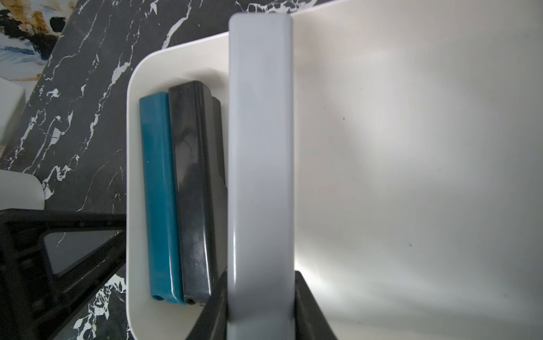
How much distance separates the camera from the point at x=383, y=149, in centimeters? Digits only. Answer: 12.5
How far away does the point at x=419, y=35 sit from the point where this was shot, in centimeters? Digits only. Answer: 11.9
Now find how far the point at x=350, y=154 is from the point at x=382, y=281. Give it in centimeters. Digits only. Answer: 7.8
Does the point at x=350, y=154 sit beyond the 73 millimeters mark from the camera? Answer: Yes.
